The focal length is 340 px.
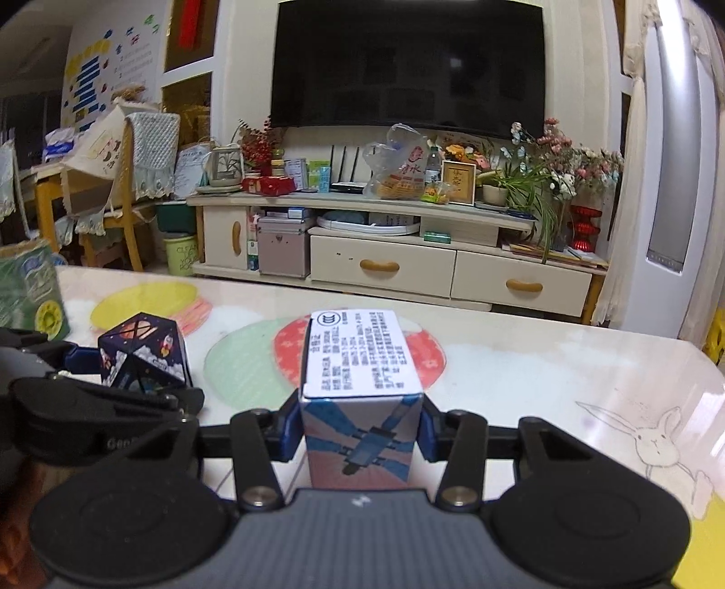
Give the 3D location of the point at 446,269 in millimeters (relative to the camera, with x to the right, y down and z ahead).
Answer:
(278, -156, 1070)

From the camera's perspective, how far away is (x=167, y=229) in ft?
4.377

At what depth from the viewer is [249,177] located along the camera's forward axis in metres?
1.204

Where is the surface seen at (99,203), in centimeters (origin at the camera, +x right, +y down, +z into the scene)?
(-119.3, -51.9, 112.2)

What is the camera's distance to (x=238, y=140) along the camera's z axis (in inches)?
50.62

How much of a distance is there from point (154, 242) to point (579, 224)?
201.5 cm

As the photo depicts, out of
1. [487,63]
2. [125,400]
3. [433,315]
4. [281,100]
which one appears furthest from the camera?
[281,100]

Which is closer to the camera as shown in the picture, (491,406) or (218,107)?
(491,406)

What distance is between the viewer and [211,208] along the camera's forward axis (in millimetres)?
1194

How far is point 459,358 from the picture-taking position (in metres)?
0.238

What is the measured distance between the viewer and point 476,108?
1030mm

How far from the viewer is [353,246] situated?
3.635ft

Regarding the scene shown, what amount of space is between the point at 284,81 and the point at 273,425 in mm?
1477

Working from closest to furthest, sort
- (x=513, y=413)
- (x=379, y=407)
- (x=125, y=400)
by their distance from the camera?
(x=379, y=407) < (x=125, y=400) < (x=513, y=413)

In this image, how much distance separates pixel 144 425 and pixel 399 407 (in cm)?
11.7

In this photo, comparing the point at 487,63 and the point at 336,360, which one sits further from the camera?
the point at 487,63

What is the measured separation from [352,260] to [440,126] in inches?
24.49

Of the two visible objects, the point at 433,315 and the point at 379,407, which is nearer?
the point at 379,407

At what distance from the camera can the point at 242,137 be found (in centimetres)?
127.1

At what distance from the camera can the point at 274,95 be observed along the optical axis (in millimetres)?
1162

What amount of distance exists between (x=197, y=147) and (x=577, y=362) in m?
1.688

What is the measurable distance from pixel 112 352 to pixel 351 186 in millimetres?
1186

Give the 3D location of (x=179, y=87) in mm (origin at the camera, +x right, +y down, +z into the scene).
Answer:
(-938, -1183, 1243)
